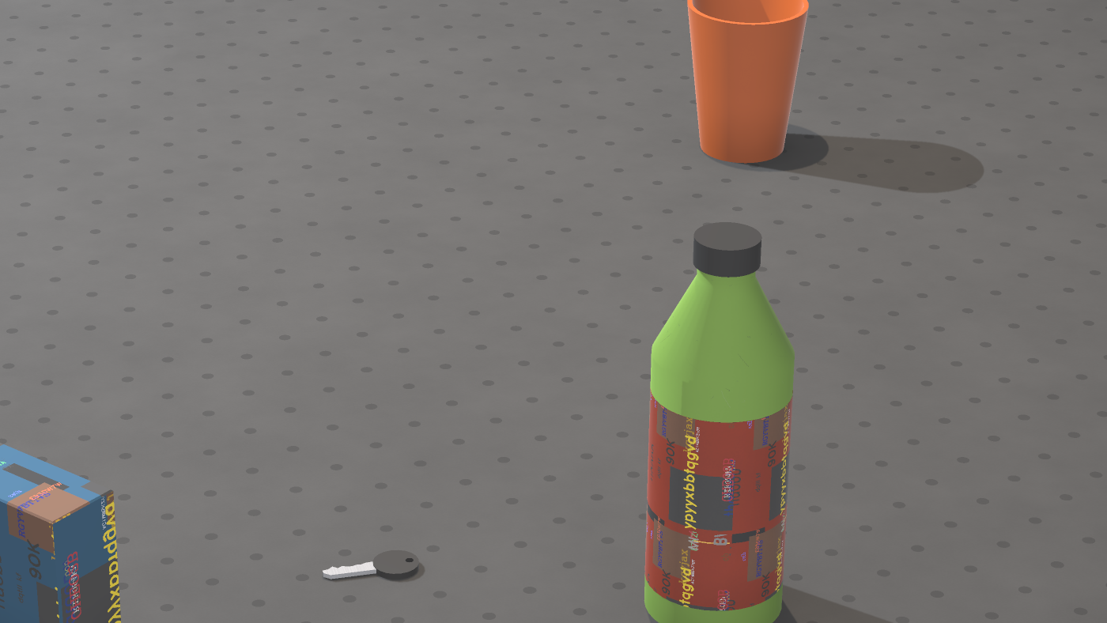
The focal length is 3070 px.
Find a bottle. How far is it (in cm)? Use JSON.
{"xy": [719, 443], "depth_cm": 136.4}
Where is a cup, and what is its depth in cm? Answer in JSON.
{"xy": [745, 73], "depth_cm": 187.1}
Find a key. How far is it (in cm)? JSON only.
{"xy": [380, 566], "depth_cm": 145.7}
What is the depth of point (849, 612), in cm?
143.1
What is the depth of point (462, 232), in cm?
180.8
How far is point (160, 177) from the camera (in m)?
1.87
